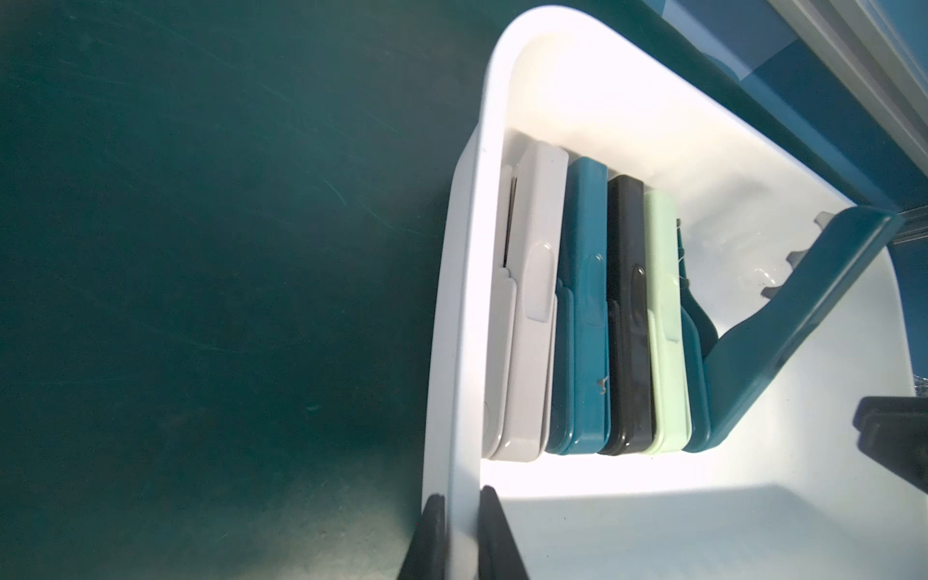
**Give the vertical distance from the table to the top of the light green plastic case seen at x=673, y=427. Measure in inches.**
Approximately 1.8 in.

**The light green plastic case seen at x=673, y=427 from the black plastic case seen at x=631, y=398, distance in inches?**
Approximately 1.1 in.

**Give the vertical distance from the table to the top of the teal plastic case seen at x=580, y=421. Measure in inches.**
Approximately 1.8 in.

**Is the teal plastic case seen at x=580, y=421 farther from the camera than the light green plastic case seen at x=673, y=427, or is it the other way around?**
The light green plastic case.

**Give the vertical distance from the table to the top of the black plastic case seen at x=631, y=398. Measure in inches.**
Approximately 1.8 in.

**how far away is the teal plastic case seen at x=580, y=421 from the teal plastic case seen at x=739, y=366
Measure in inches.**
Approximately 3.8 in.

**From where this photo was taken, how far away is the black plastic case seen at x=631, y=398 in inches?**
Approximately 5.9 in.

